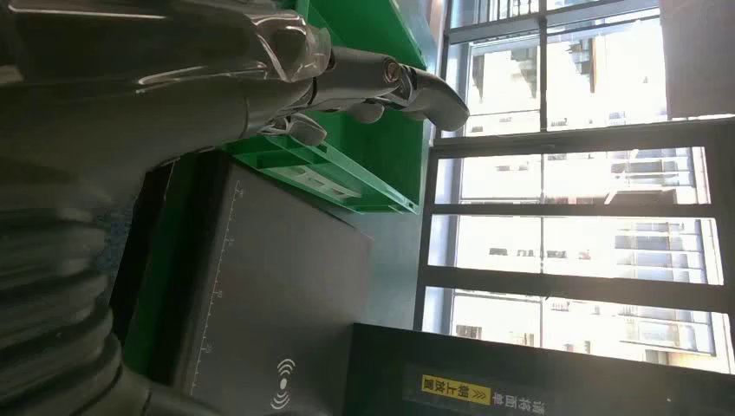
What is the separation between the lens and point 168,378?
0.978 feet
